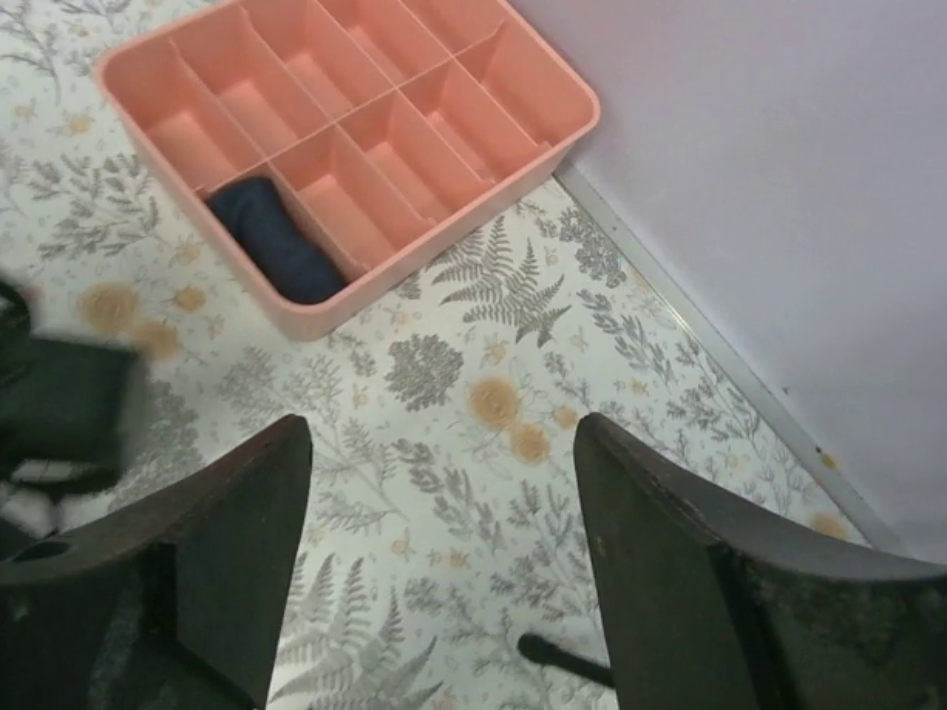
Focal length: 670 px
Give me the depth of the dark navy cloth near (x=244, y=204). Give it in cm. Format: JSON
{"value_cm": 45.2}
Compute the lateral displacement of the dark navy cloth near (x=244, y=204) from the center of the fingertips. Give it in cm. Format: JSON Positive means right.
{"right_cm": -13.5}
